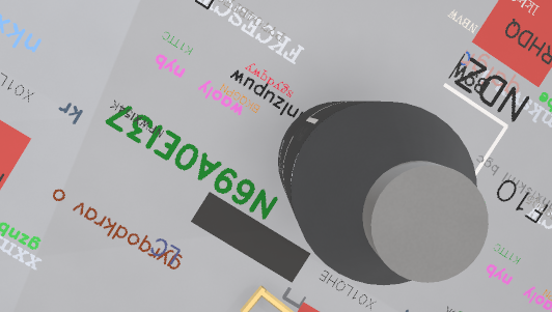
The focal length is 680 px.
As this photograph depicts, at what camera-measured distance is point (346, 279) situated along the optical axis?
356 mm

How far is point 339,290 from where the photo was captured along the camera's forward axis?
1.168 ft

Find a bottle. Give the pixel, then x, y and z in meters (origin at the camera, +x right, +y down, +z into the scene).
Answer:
(402, 206), at (0.031, 0.013, 0.169)

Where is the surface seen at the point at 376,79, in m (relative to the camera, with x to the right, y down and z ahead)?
(0.051, -0.039, 0.348)

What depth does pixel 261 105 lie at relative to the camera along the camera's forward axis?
0.347m

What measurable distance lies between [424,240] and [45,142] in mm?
232

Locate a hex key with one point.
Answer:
(282, 309)

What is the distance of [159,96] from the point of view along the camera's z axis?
344mm

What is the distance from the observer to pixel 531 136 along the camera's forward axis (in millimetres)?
353

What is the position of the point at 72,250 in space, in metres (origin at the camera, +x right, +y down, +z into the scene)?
(-0.103, 0.048, 0.349)

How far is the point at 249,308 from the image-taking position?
35.1cm

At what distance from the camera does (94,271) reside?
1.148 ft

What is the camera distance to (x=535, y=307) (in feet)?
1.184
